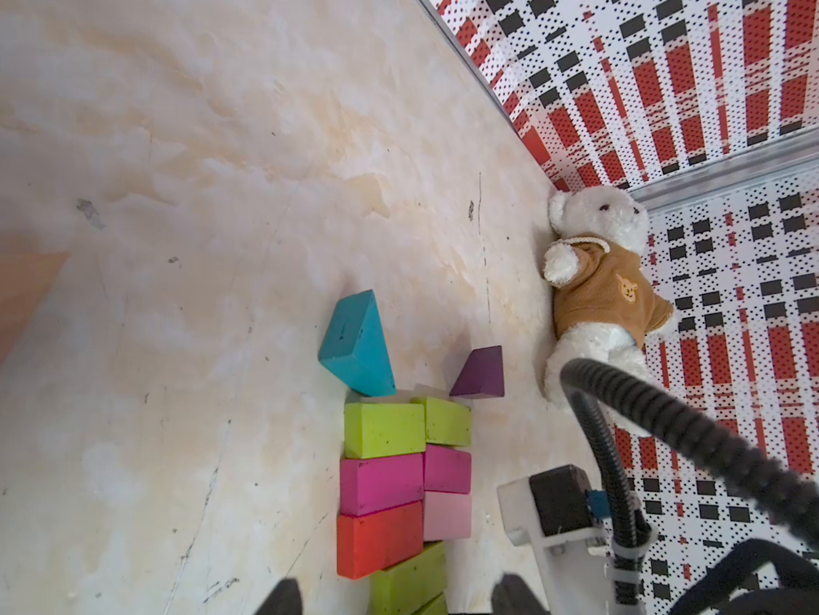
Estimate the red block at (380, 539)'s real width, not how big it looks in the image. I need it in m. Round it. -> The red block at (380, 539) is approximately 0.03 m in width.
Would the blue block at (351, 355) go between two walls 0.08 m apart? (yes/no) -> yes
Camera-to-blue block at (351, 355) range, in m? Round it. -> The z-distance from the camera to the blue block at (351, 355) is 0.22 m.
